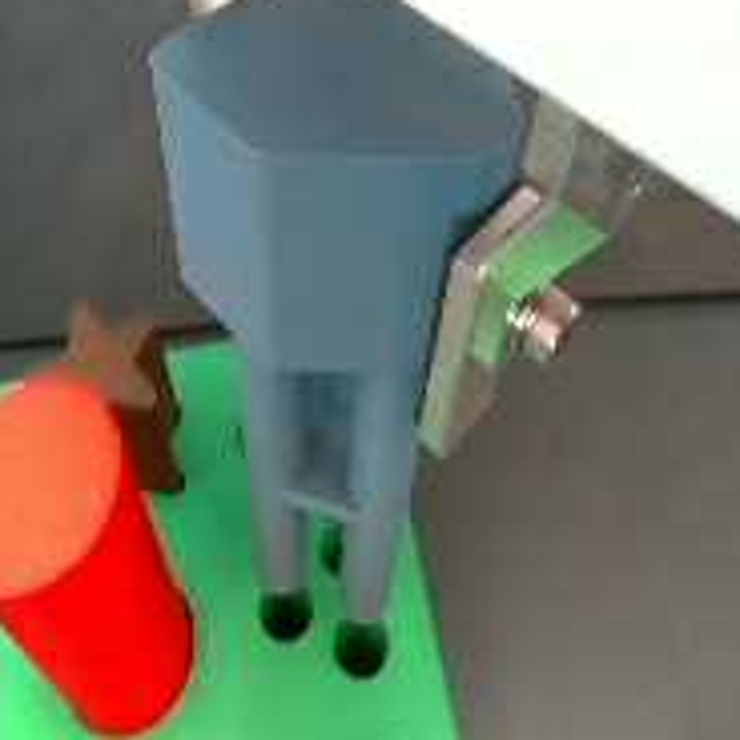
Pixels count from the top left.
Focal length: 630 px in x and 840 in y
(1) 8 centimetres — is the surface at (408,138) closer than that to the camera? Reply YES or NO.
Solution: NO
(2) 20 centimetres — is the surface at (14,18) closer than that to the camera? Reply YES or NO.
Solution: NO
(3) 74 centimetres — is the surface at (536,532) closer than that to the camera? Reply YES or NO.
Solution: YES
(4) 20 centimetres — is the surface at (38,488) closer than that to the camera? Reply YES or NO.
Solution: YES
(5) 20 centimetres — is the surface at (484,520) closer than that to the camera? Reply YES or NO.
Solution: NO
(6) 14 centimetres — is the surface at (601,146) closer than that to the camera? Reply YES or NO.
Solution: YES
